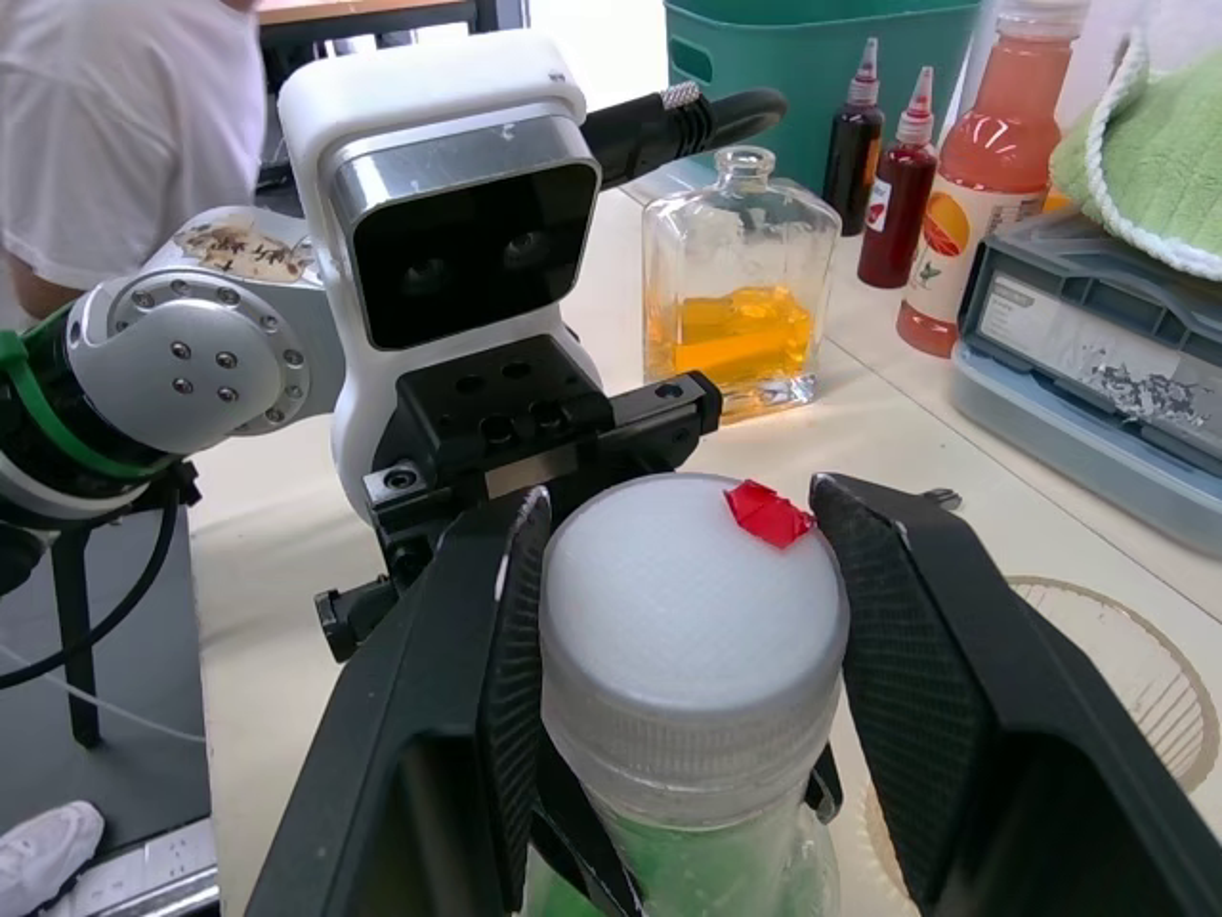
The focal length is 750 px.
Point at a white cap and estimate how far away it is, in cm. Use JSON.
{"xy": [694, 639], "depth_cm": 8.1}
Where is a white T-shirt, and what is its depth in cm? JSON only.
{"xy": [134, 119], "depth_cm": 82.9}
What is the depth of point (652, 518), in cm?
9.5
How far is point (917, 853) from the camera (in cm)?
7.0
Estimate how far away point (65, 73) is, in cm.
77.6
